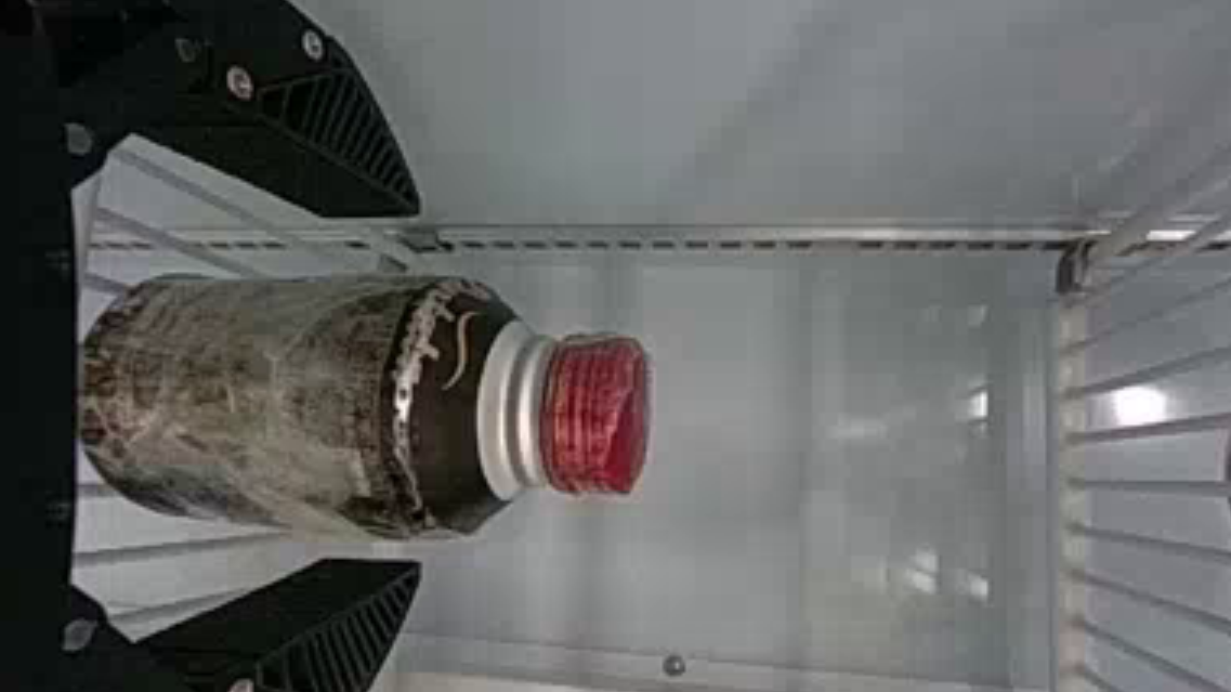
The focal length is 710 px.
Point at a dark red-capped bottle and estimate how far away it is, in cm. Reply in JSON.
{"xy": [274, 401], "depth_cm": 14.9}
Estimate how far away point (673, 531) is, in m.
0.313
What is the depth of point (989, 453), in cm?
29.5
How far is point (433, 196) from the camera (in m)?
0.265
